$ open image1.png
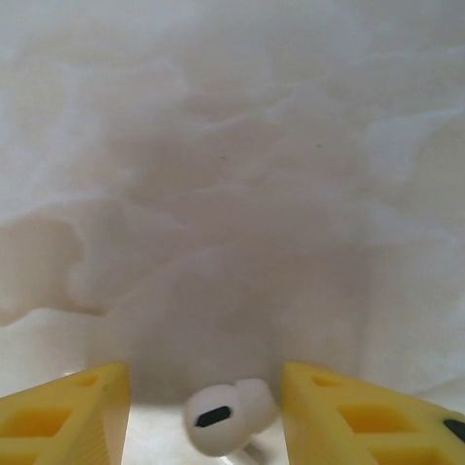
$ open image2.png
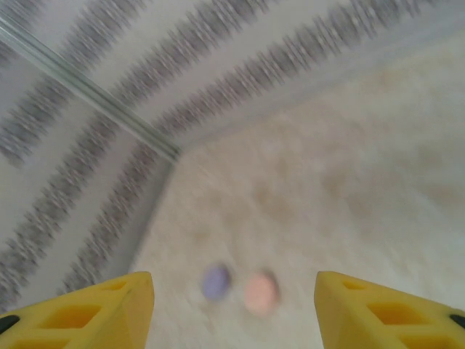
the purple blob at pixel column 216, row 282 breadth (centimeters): 4.4
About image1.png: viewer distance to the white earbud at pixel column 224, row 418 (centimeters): 8.7
